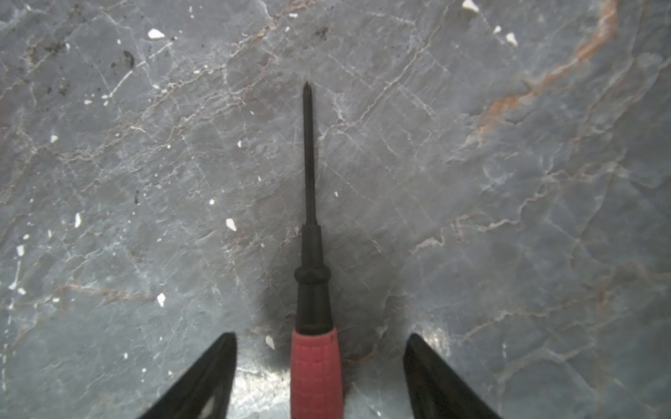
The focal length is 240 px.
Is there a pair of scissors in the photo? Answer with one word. No
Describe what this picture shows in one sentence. A thin screwdriver with a black shaft and a red handle end lies on a grey, marble-patterned surface, with two blurry dark gripper fingers at the bottom edge.
What's the left-right and up-down distance between where the gripper is pointing and the screwdriver at (312,254)? Use a full sentence. Move 0.004 m to the left and 0.022 m up to align with the screwdriver at (312,254).
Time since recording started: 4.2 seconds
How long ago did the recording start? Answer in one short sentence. The recording started 4.2 seconds ago.
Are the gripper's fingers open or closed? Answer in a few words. They are open.
how far in front of the tool tip is the screwdriver at (312,254), along the approach
Tell me briefly. 0.025 m.
